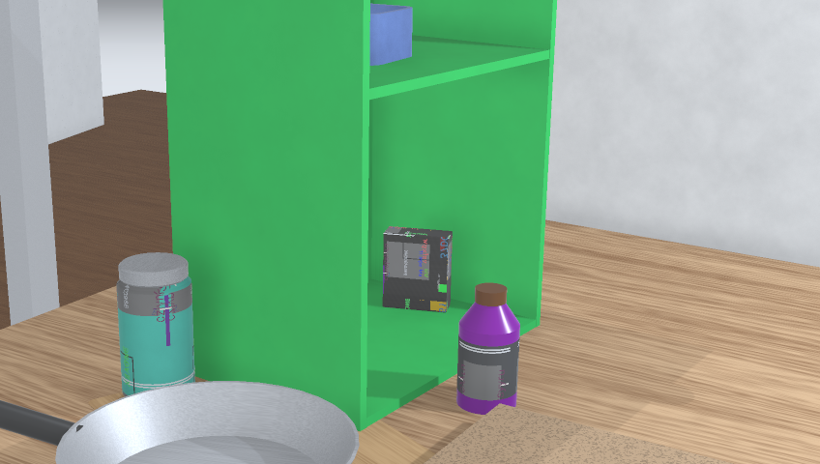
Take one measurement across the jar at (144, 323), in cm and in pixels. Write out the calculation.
True size: about 6.7 cm
Edges: (119, 325), (192, 321)
Size in pixels = sqrt((192 - 119)^2 + (325 - 321)^2) = 73 px
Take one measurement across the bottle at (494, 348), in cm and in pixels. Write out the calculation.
True size: about 5.6 cm
Edges: (459, 347), (519, 350)
Size in pixels = sqrt((519 - 459)^2 + (350 - 347)^2) = 60 px
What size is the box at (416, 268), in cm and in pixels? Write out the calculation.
True size: about 9.5 cm
Edges: (415, 310), (418, 228)
Size in pixels = sqrt((418 - 415)^2 + (310 - 228)^2) = 82 px
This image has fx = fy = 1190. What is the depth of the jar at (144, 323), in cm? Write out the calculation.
Distance from the camera = focal length * true size / size in pixels = 1190 * 6.7 / 73 = 109.2 cm
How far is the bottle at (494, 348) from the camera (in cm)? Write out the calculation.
Distance from the camera = focal length * true size / size in pixels = 1190 * 5.6 / 60 = 111.1 cm
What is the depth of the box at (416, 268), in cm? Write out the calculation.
Distance from the camera = focal length * true size / size in pixels = 1190 * 9.5 / 82 = 137.9 cm
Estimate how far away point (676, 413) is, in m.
1.13
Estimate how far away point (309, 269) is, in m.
1.07
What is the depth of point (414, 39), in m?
1.31
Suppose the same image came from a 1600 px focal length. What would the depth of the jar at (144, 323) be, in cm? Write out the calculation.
Distance from the camera = focal length * true size / size in pixels = 1600 * 6.7 / 73 = 146.8 cm
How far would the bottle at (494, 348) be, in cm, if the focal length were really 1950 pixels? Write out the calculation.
Distance from the camera = focal length * true size / size in pixels = 1950 * 5.6 / 60 = 182.0 cm
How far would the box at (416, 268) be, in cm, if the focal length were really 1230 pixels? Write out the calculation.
Distance from the camera = focal length * true size / size in pixels = 1230 * 9.5 / 82 = 142.5 cm
